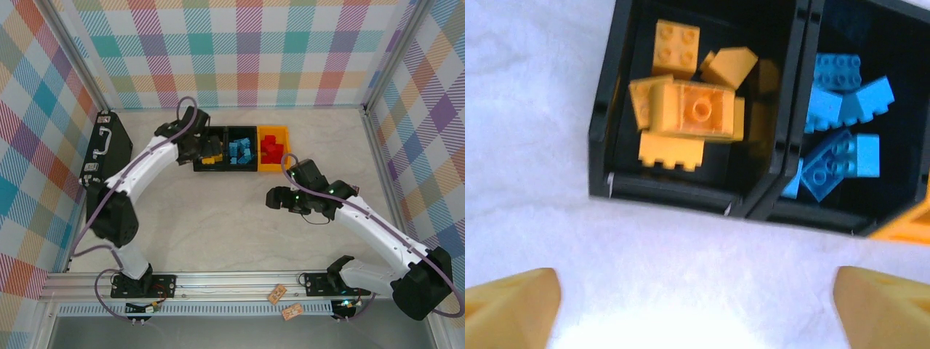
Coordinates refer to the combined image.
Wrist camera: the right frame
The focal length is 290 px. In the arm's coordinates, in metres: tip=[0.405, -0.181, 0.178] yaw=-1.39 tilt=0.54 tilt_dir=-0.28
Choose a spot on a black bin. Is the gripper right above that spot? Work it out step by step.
Black bin: pixel (603, 123)
Where the gripper would land: (648, 221)
Offset right in the picture: about -0.032 m
Offset up in the picture: about 0.067 m
Picture right, in the arm's axes = (cos(yaw), sin(yaw)) = (cos(-1.39), sin(-1.39)) = (0.180, -0.984)
Picture up, in the arm's axes = (-sin(yaw), cos(yaw)) = (0.984, 0.180)
Move = offset right * picture right + offset up * picture up = -0.032 * (0.180, -0.984) + 0.067 * (0.984, 0.180) = (0.060, 0.044) m
New position = tip + move = (0.405, -0.181) + (0.060, 0.044) = (0.465, -0.137) m
Distance to move = sqrt(0.060^2 + 0.044^2) = 0.074 m
Lined up (within 0.02 m)? 0.074 >= 0.02, so no
